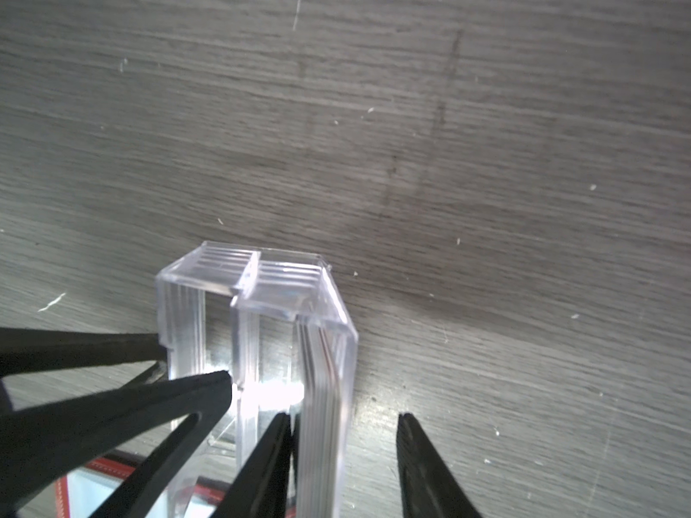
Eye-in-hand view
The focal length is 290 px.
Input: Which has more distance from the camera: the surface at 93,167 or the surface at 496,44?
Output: surface at 93,167
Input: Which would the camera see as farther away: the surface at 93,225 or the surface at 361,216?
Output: surface at 93,225
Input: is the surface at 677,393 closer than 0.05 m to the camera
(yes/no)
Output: No.
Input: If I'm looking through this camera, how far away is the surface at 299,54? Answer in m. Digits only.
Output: 0.116
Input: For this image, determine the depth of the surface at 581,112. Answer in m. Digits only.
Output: 0.102
